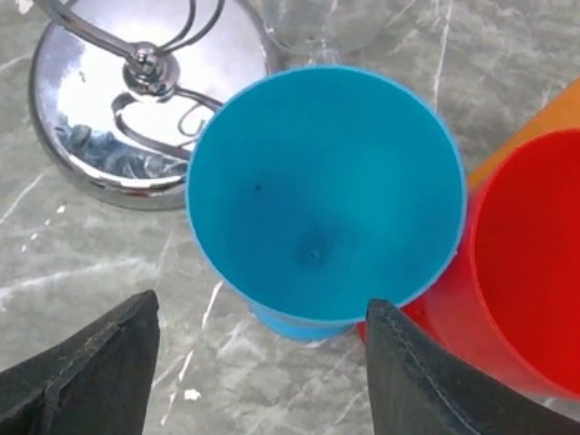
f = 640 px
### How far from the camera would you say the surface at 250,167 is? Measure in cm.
24.0 centimetres.

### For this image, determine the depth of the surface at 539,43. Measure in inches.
15.5 inches.

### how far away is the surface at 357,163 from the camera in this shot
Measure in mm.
251 millimetres.

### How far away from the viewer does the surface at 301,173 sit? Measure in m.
0.260 metres.

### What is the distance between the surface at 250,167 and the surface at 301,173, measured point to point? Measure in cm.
2.8 centimetres.

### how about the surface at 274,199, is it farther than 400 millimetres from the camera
No.

